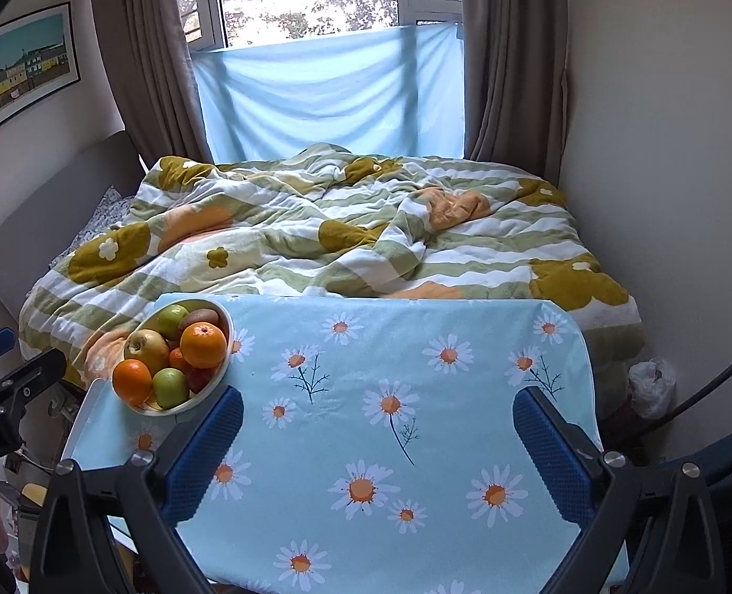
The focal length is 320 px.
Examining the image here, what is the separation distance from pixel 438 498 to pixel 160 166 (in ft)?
4.50

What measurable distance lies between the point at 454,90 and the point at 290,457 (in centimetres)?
154.8

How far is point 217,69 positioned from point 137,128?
51.6 cm

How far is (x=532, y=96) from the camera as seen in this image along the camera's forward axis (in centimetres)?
104.4

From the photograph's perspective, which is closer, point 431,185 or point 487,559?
point 487,559

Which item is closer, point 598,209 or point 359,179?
point 598,209

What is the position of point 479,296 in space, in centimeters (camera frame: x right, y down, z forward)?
(23.1, -0.1, 63.0)

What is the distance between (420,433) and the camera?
1.051 ft

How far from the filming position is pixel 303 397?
0.36 metres

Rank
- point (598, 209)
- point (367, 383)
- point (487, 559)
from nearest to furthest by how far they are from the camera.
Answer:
point (487, 559), point (367, 383), point (598, 209)

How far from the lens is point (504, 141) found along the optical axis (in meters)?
1.22

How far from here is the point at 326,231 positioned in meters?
0.84

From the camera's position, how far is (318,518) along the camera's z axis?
262mm

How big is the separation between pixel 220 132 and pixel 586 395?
1822mm

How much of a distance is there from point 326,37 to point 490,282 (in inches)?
51.54

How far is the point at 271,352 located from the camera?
0.41m

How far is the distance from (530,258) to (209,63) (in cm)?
166.8

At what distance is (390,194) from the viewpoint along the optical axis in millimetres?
1039

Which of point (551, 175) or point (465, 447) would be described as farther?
point (551, 175)

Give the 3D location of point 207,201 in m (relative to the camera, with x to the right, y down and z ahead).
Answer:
(-0.508, -0.305, 0.914)

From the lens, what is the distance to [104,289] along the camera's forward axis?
2.552 ft

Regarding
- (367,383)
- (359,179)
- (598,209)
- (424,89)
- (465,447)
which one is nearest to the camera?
(465,447)

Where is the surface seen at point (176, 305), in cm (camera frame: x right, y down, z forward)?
(-28.2, 1.2, 42.2)
